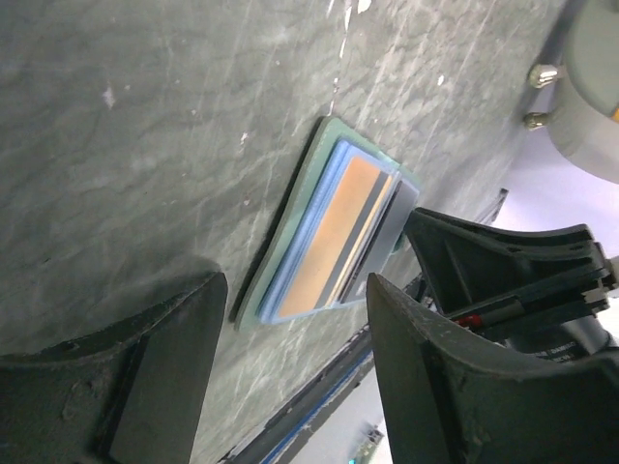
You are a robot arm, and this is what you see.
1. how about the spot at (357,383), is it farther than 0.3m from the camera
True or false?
True
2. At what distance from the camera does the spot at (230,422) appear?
0.226m
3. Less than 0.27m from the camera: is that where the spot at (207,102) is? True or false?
True
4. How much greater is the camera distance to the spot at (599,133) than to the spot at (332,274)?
0.200m
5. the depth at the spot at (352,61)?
0.156m
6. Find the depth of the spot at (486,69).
0.302m
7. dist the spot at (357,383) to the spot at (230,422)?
0.240m
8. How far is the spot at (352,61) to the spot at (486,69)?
0.202m
